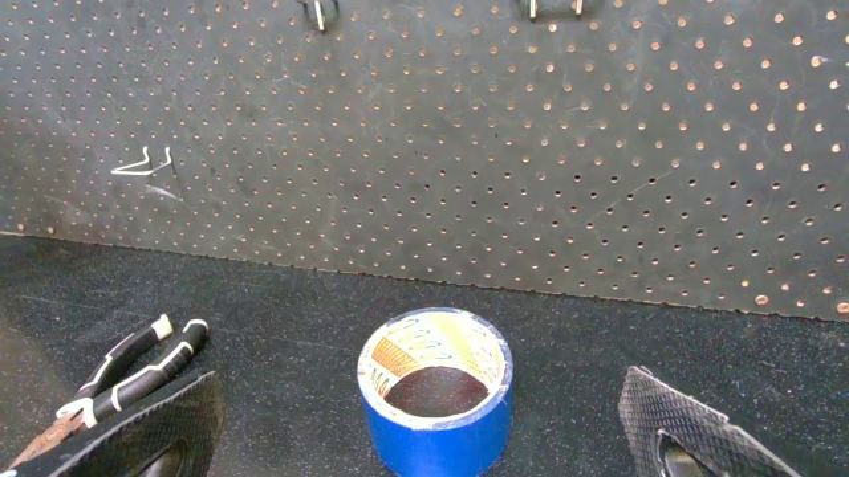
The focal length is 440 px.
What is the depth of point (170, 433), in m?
0.077
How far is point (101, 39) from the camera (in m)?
0.385
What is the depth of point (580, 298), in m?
0.368
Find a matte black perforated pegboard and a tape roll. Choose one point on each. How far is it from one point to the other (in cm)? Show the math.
Matte black perforated pegboard: at (597, 154), depth ≈ 31.6 cm
Tape roll: at (438, 439), depth ≈ 21.5 cm
Gap in the image plane ≈ 20.2 cm
Depth gap = 31.6 − 21.5 = 10.1 cm
Straight-line distance = √(gap in the image plane² + depth gap²) = √(20.2² + 10.1²) = 22.6 cm
